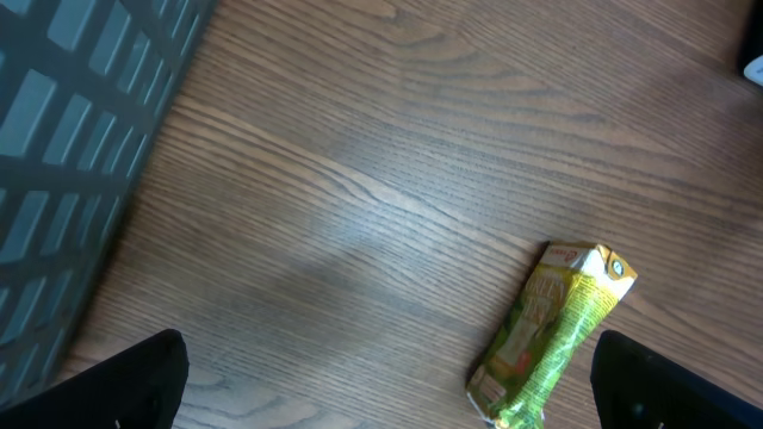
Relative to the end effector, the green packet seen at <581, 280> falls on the right.
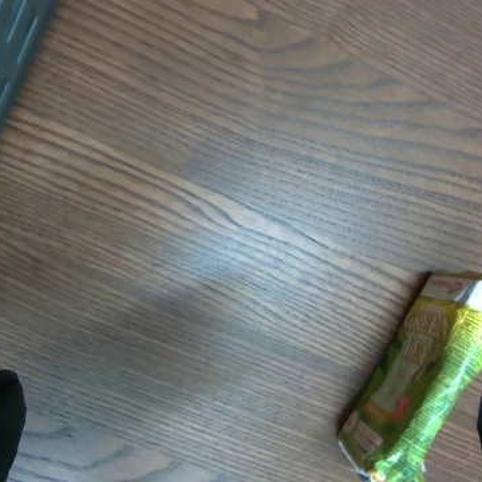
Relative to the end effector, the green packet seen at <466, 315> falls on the right.
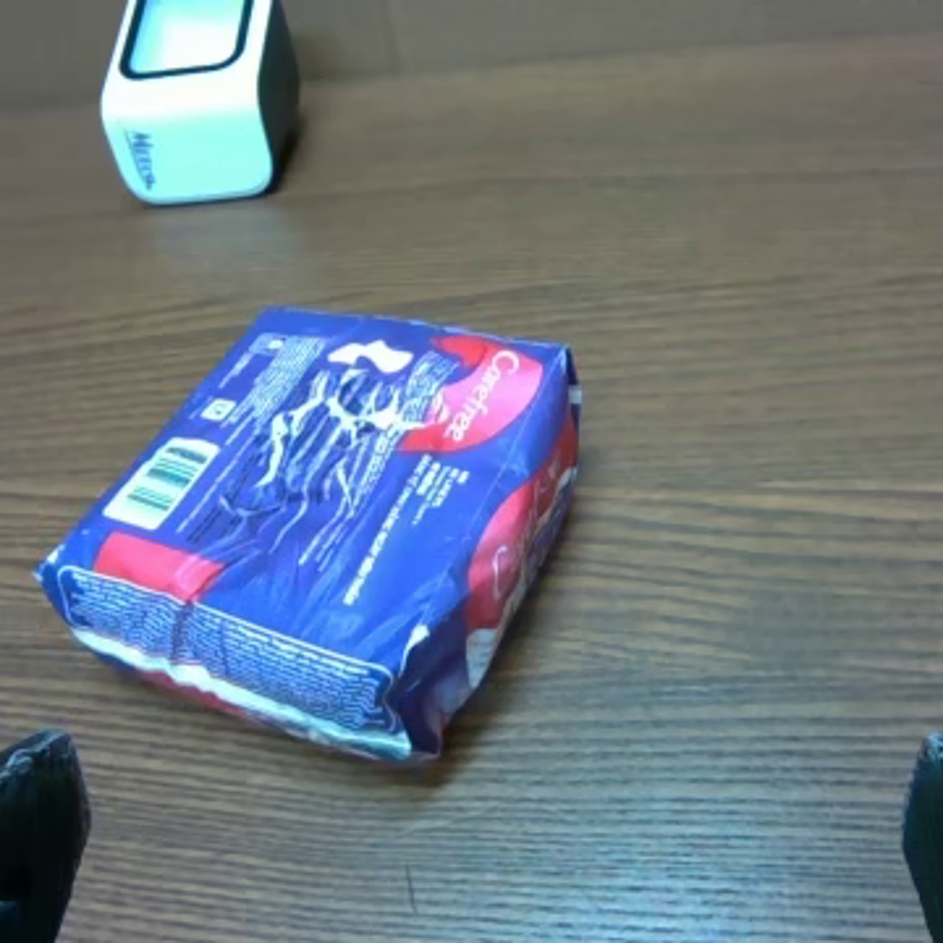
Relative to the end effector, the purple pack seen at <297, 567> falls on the left.
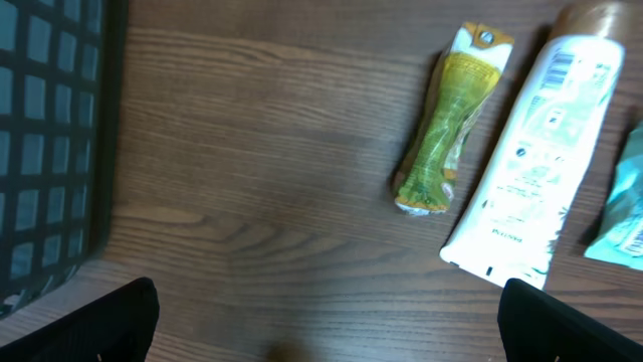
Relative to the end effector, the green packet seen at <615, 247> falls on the right.
